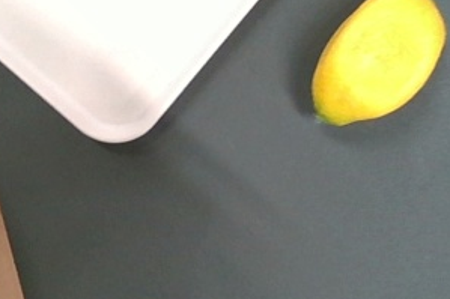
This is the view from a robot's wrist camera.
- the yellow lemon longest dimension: 3.4in.
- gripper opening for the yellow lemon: 2.1in.
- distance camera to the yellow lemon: 12.2in.
